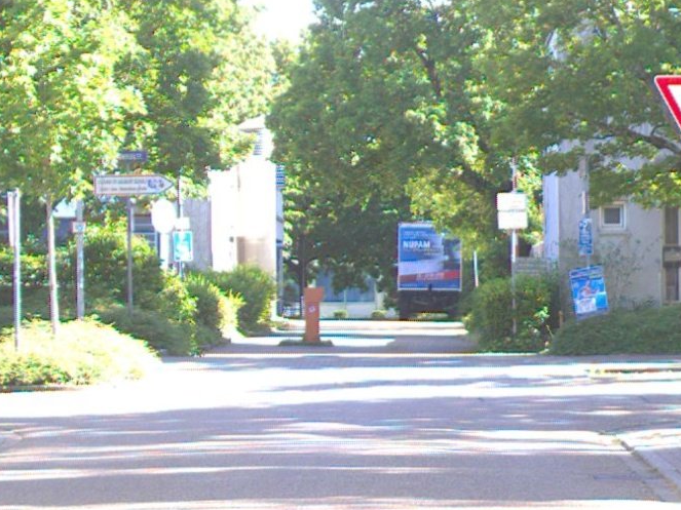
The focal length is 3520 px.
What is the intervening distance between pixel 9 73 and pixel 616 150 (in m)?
16.8

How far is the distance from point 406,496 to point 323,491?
0.68 meters

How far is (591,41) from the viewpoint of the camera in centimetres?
6275

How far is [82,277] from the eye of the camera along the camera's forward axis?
2467 inches

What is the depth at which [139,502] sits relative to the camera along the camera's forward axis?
2237cm

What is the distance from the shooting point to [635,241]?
6911 centimetres

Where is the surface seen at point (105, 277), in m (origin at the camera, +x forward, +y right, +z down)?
(62.55, -4.17, 0.39)

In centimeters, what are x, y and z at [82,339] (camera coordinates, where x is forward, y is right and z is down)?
(4998, -365, 119)

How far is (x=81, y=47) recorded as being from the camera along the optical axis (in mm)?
50842

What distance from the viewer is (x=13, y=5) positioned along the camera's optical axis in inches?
2269

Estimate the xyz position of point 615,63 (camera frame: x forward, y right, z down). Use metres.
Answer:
(59.80, 4.68, -3.24)

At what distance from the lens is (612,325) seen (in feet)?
192

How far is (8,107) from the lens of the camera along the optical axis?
50.7 meters

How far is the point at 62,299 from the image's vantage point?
6056 cm
